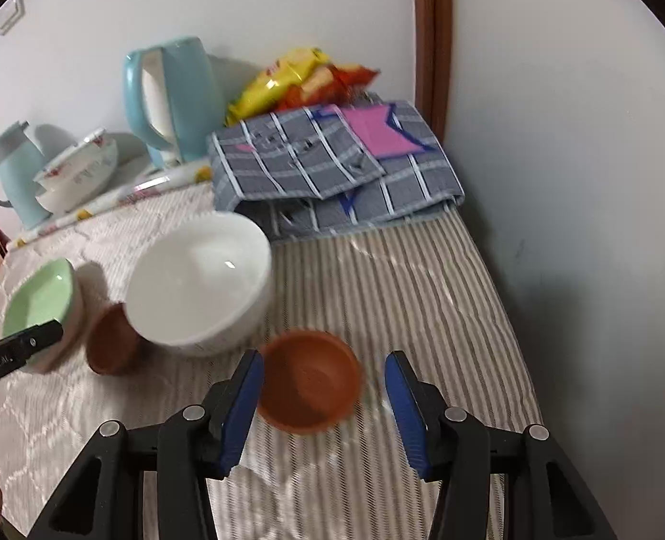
Camera-to-spot at pixel x=443, y=165 range? Answer: 279 mm
What's the distance to the spot at pixel x=462, y=212 from the camera position? Answer: 516 mm
Please report the distance between the lens and the spot at pixel x=362, y=311. Answer: 236 mm
